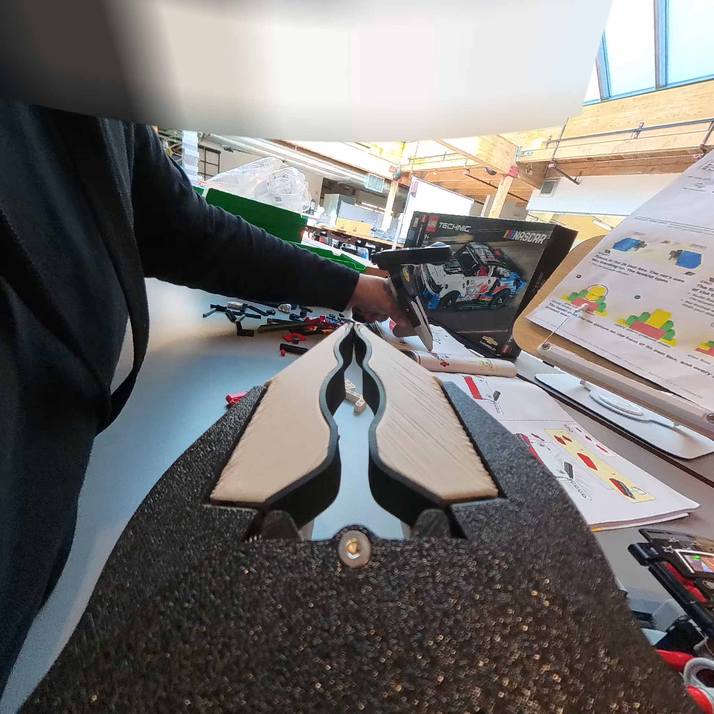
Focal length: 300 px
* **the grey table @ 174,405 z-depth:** 10.2 in
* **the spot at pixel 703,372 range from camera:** 14.2 in
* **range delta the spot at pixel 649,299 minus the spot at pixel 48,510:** 11.5 in
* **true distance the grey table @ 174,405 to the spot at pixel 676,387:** 22.1 in
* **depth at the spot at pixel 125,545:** 2.2 in
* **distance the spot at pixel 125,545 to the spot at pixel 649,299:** 23.7 in
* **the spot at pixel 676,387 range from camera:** 14.5 in
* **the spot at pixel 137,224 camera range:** 13.3 in
